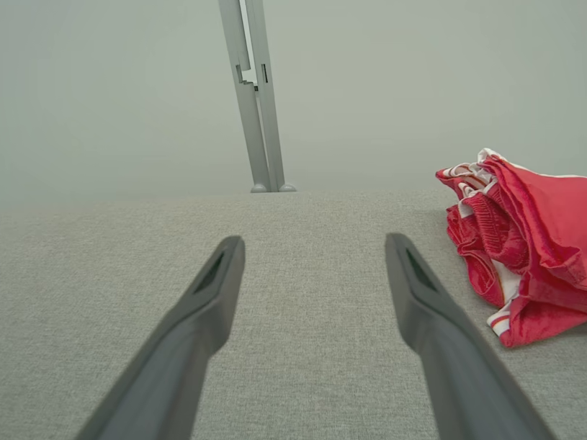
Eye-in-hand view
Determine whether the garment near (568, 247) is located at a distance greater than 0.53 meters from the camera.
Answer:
no
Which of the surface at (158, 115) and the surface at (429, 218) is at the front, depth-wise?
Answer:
the surface at (429, 218)
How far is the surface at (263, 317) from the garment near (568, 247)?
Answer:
about 0.229 meters
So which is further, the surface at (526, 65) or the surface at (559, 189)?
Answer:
the surface at (526, 65)
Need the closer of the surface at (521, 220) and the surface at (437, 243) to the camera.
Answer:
the surface at (521, 220)
